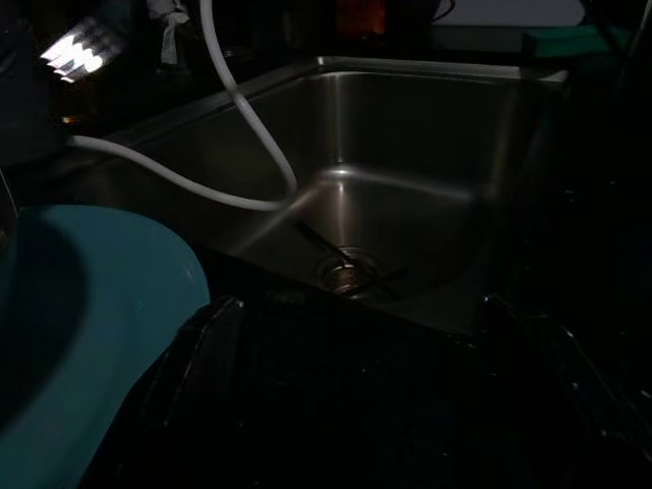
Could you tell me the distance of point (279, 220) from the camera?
593mm

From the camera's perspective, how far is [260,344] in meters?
0.15

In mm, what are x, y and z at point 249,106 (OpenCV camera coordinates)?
(-65, -110, 340)

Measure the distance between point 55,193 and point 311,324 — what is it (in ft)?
1.06

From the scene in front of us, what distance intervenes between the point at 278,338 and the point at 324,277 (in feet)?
1.19

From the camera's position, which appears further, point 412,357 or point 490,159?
point 490,159

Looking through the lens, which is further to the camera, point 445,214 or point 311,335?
point 445,214

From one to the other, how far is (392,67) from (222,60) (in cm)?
32.3

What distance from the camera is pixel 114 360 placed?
5.70 inches

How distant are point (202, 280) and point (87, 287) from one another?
50mm

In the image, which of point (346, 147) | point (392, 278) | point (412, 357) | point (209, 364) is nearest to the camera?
point (209, 364)

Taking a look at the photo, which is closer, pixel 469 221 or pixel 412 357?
pixel 412 357

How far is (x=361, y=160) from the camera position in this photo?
26.32 inches

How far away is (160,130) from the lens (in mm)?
448

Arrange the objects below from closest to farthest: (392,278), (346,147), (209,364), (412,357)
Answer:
1. (209,364)
2. (412,357)
3. (392,278)
4. (346,147)

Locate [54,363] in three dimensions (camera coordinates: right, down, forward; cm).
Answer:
(-9.6, 4.3, 14.4)

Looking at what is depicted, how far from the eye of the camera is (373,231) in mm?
578

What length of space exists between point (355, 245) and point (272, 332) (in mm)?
414

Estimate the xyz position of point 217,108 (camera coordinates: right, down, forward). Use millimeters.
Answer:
(-132, -157, 493)

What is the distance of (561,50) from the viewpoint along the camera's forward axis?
1.742ft

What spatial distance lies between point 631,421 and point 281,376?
9.7 centimetres

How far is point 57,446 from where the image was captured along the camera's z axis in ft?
0.39

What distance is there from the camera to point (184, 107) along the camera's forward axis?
0.47 metres
